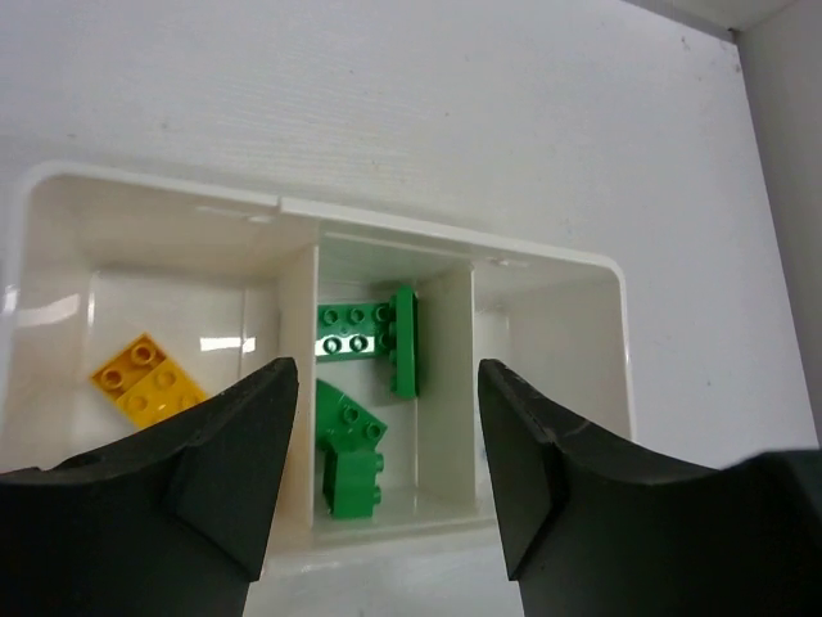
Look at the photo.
In a horizontally flipped copy of this photo, is the green bricks @ 370,337 to the right or left of the yellow brick @ 145,379?
Answer: Left.
To keep a tool well away from the green bricks @ 370,337, on which side of the yellow brick @ 145,379 should it wait, left or right in the image?
Answer: Left.
